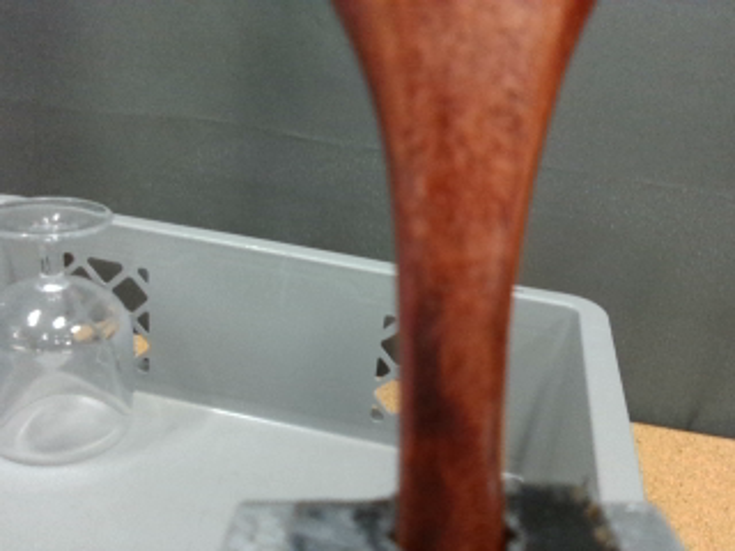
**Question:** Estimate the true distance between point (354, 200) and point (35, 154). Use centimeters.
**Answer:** 27.5 cm.

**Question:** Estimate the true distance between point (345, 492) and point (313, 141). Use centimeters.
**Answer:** 27.1 cm.

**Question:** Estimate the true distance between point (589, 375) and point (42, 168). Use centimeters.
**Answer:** 48.9 cm.

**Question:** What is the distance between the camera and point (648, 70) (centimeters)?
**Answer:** 49.3 cm.

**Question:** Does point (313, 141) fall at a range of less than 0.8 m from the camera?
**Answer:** Yep.

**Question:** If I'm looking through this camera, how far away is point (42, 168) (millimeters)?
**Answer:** 597 mm.

